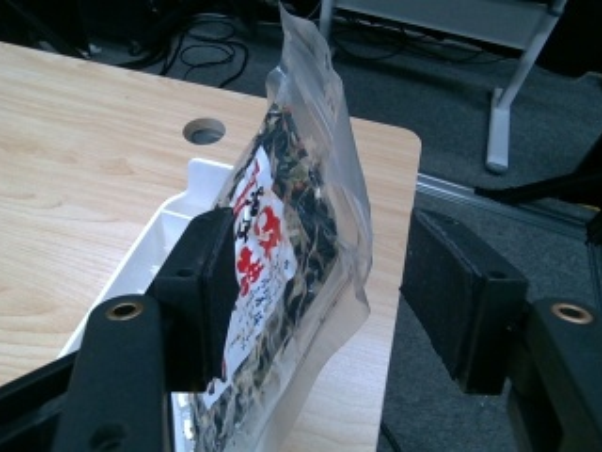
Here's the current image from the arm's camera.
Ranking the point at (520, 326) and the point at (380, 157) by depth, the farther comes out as the point at (380, 157).
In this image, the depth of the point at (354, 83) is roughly 160cm.
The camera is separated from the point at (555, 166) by 139cm.
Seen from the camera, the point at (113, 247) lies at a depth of 37cm.
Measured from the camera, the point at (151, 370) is 6cm away.
